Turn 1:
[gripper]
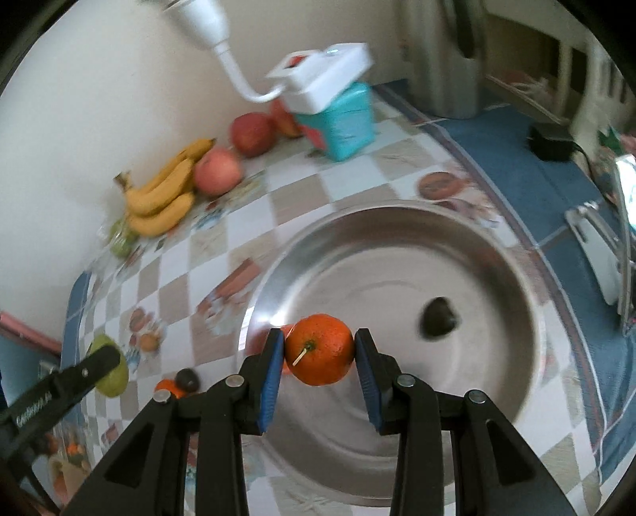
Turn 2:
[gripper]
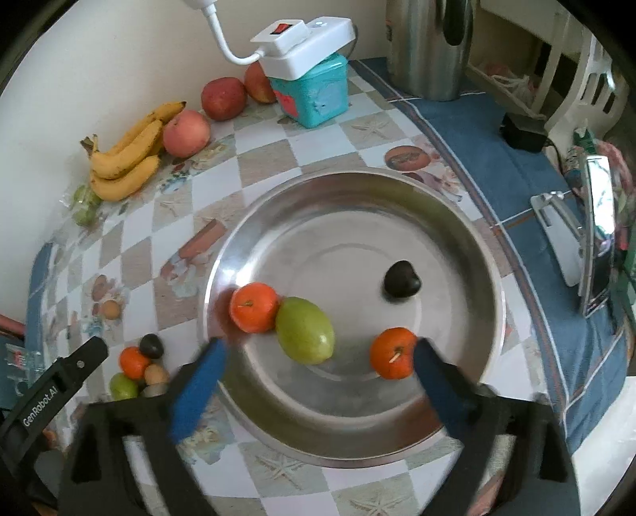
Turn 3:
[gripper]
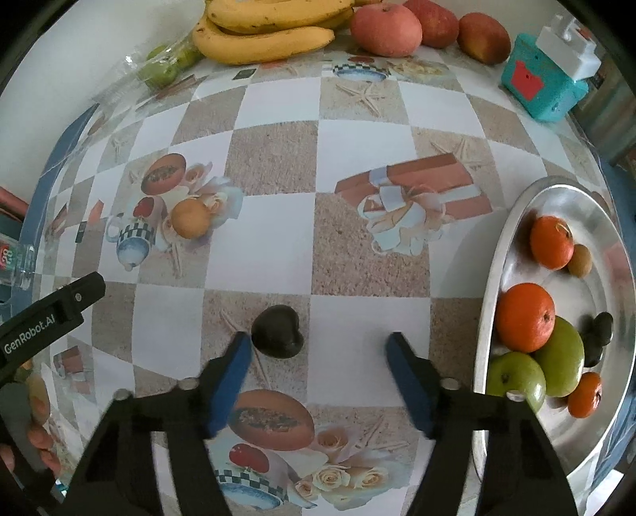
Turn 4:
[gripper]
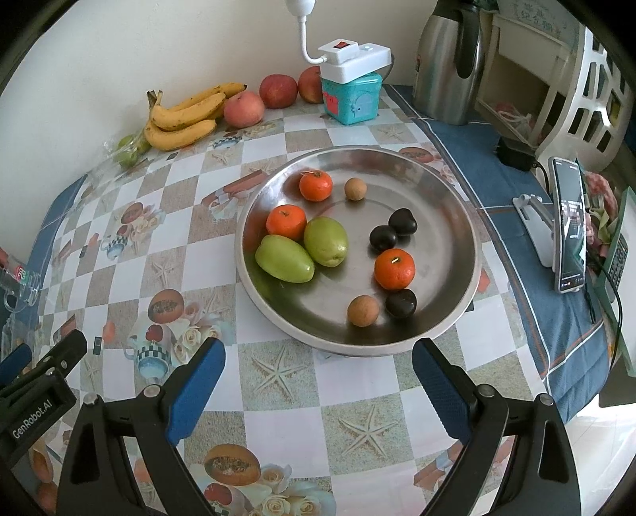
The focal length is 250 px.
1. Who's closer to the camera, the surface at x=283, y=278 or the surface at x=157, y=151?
The surface at x=283, y=278
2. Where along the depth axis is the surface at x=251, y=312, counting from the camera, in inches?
Roughly 8.4in
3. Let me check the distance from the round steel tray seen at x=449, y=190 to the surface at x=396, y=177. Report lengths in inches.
Roughly 2.6in
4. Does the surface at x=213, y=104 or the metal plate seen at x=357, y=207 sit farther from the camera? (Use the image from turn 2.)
The surface at x=213, y=104
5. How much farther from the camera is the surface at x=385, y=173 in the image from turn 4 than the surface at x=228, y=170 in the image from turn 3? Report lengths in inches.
4.4in
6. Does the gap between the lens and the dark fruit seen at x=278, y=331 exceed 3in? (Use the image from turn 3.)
Yes
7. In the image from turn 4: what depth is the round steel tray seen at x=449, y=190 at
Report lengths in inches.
Roughly 8.7in
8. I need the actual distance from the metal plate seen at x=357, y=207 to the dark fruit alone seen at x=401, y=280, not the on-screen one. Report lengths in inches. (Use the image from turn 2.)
Roughly 3.1in
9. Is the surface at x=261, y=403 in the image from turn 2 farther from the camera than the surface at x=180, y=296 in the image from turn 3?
Yes
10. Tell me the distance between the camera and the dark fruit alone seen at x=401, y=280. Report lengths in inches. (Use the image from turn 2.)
Roughly 6.5in
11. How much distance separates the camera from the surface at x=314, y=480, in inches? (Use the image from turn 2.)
Roughly 5.7in
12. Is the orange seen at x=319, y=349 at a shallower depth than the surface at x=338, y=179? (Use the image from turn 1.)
Yes
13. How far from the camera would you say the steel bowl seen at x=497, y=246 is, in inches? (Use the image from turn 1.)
Roughly 5.6in
